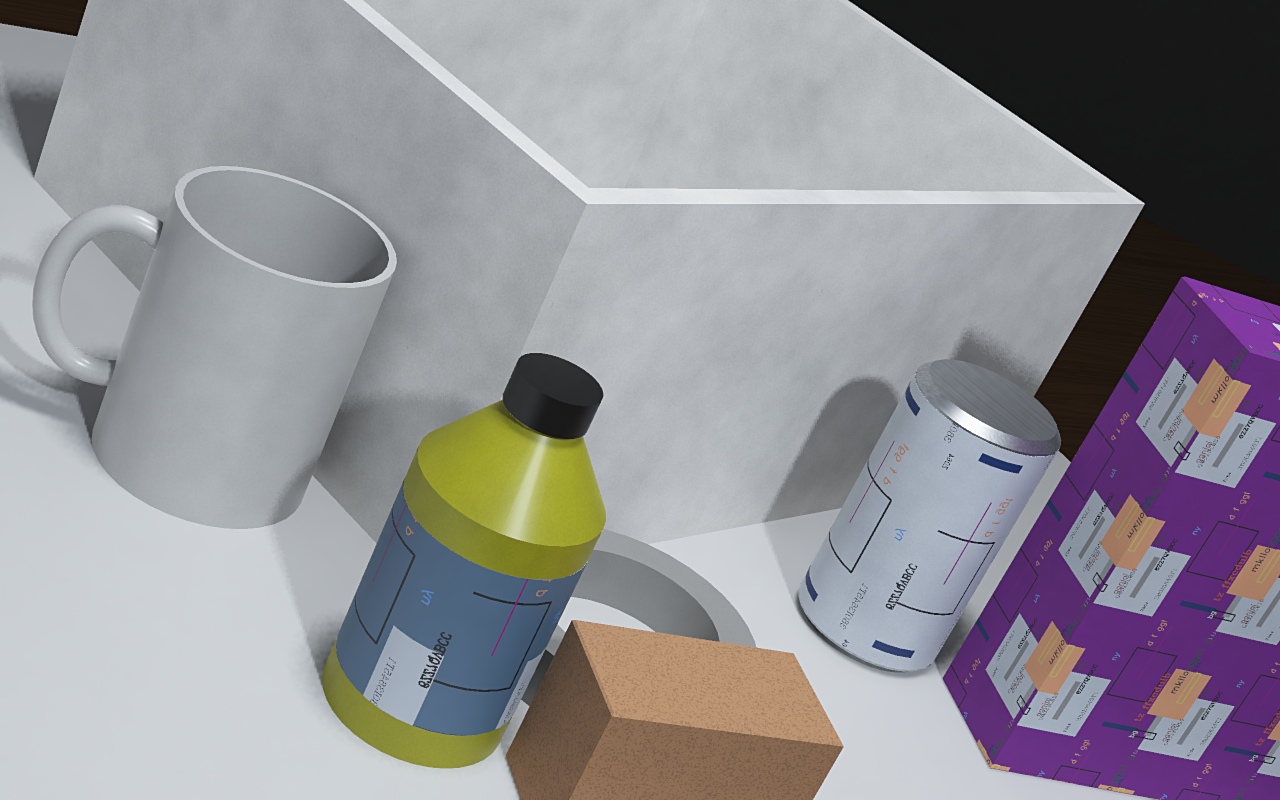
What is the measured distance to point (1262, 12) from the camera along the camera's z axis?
402.8 cm

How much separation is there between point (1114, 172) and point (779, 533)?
343.6 centimetres

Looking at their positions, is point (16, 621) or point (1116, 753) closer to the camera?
point (16, 621)

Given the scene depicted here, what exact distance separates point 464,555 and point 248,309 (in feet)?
0.429

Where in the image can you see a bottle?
[472,572]

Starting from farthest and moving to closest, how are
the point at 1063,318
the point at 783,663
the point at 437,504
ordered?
the point at 1063,318 > the point at 783,663 > the point at 437,504

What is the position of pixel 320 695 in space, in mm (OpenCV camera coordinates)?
(-109, 101, 702)

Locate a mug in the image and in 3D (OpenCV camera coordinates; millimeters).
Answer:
(226, 341), at (-146, -21, 724)

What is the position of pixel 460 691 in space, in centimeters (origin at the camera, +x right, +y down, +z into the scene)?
(-5.9, 9.6, 67.8)

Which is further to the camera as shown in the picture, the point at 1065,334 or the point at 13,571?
the point at 1065,334

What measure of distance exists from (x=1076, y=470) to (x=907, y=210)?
0.422 feet

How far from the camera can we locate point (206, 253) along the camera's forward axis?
0.715m

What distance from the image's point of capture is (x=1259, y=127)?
4.107m

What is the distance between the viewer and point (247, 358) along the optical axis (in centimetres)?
72.7

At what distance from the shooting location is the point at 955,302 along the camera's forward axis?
36.86 inches

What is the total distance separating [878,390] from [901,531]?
0.377ft

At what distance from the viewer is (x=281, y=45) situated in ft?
2.666

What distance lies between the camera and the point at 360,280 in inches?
30.77

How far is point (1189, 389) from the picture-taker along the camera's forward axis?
77.6cm
